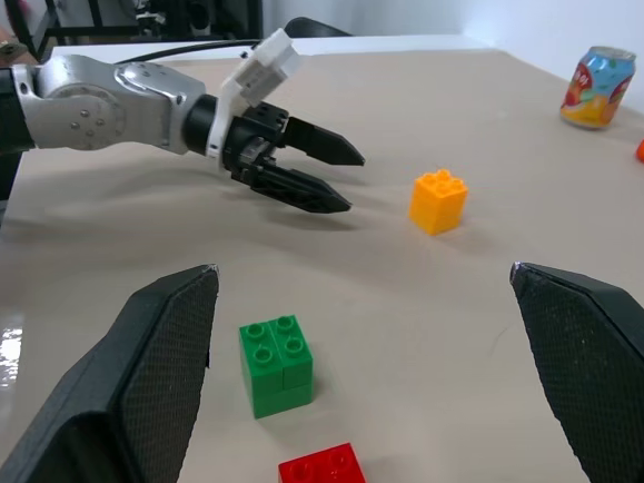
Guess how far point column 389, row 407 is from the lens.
23.6cm
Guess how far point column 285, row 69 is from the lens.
31.0cm
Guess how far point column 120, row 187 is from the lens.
38.2cm
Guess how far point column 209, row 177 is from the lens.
40.3cm
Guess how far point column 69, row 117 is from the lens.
30.4cm
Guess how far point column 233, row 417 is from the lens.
22.7cm
